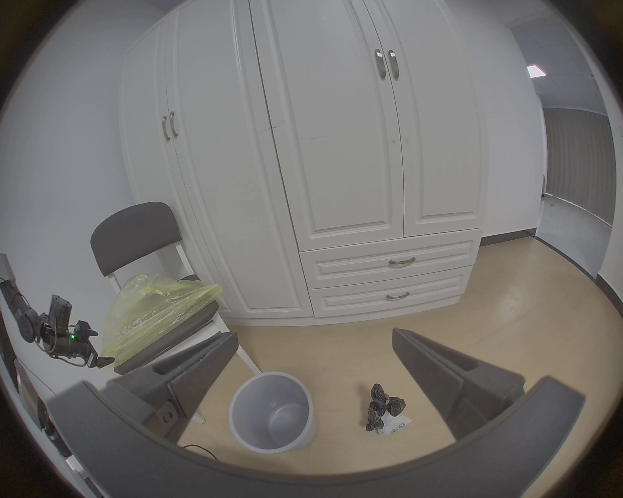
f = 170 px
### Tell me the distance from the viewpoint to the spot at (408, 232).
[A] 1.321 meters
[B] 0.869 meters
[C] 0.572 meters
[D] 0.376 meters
C

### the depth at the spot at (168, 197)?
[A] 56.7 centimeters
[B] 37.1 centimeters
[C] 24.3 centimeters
A

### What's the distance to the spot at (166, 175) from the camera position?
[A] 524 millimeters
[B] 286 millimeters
A

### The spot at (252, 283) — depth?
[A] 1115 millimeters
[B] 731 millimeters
B

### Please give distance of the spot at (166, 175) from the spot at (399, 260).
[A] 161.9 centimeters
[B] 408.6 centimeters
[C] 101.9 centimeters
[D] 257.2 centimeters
C

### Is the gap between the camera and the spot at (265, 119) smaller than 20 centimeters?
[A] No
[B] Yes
A

